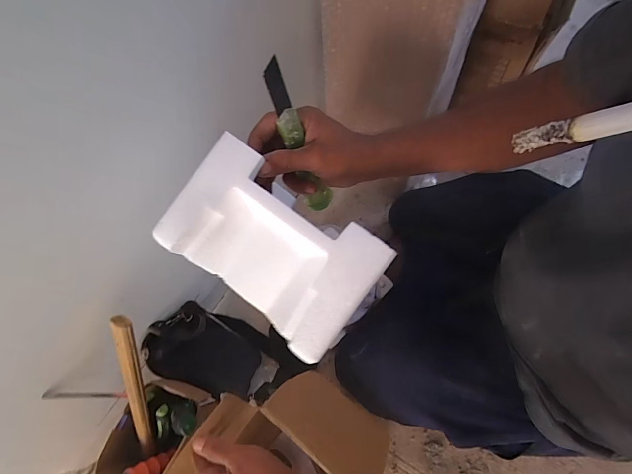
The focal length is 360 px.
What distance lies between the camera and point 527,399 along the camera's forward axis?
1.486 ft

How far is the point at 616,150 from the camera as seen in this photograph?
0.842 feet

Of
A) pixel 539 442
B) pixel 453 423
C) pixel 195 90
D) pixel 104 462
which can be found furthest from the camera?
pixel 195 90

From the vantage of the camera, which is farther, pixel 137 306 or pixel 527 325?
pixel 137 306

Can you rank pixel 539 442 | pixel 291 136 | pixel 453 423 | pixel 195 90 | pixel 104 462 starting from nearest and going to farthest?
pixel 291 136
pixel 539 442
pixel 453 423
pixel 104 462
pixel 195 90

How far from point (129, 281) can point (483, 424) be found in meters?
0.559

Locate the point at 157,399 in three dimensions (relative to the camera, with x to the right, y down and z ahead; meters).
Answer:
(-0.253, 0.259, 0.573)

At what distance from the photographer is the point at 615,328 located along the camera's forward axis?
0.236 m

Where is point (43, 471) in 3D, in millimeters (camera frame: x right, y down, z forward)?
(-423, 364, 558)

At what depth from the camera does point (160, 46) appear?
64.6 cm

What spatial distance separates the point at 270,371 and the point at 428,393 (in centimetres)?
32.8

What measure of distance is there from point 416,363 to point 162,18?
0.687 meters

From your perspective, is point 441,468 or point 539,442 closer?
point 539,442

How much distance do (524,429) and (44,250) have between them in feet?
2.200

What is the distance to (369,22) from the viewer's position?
1.807 ft

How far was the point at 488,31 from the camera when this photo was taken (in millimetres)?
684

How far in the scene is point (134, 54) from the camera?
0.636 metres

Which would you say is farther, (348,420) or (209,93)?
(209,93)

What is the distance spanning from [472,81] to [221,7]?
521mm

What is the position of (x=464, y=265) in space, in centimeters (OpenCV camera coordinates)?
(25.5, 5.0, 61.6)

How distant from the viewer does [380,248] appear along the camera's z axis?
1.017 ft

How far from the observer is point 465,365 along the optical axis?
49.6 cm

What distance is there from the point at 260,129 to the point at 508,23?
1.961ft
